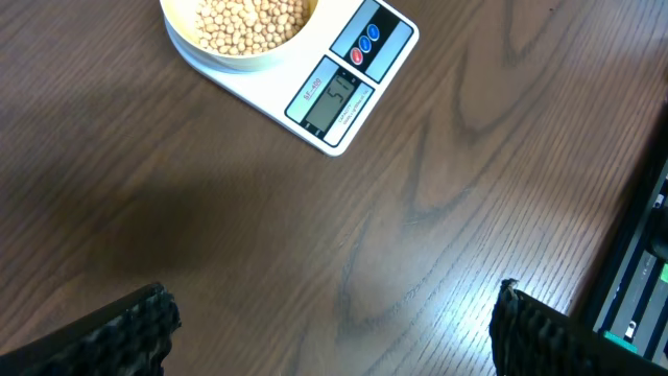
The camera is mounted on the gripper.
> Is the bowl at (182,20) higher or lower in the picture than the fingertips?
In the picture, the bowl at (182,20) appears higher than the fingertips.
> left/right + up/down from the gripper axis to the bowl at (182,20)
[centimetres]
The gripper should go 13.2 centimetres to the left and 7.5 centimetres up.
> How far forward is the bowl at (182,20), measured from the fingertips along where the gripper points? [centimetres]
25.1 centimetres along the approach axis.
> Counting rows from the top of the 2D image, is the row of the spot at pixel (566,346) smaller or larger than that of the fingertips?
The row number is larger for the spot at pixel (566,346).
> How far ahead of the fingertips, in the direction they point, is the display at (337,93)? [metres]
Something like 0.238 metres.
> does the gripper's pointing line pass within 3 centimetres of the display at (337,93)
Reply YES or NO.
YES
